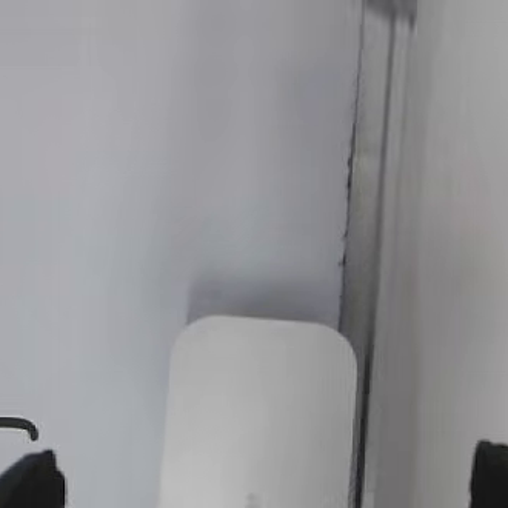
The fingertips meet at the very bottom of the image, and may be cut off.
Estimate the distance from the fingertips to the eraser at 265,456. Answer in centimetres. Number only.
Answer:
14.2
